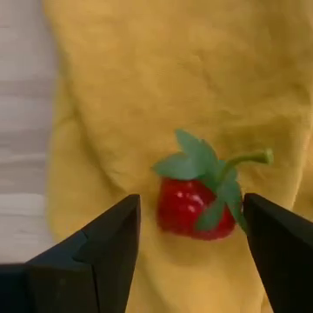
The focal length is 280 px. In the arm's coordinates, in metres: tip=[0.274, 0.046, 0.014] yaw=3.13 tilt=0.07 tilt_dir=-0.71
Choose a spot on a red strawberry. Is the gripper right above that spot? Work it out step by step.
Red strawberry: pixel (186, 207)
Where the gripper would land: (196, 205)
Gap right in the picture ≈ -0.004 m
Gap up in the picture ≈ 0.002 m
Picture right, in the arm's axes = (cos(yaw), sin(yaw)) = (cos(3.13), sin(3.13)) = (-1.000, 0.012)
Picture up, in the arm's axes = (-sin(yaw), cos(yaw)) = (-0.012, -1.000)
Move = gap right · picture right + gap up · picture up = -0.004 · (-1.000, 0.012) + 0.002 · (-0.012, -1.000) = (0.004, -0.002) m
Target = tip + move = (0.274, 0.046) + (0.004, -0.002) = (0.278, 0.044) m
Distance to move = √(0.004² + (-0.002)²) = 0.004 m
Lined up (within 0.02 m)? 0.004 < 0.02, so yes
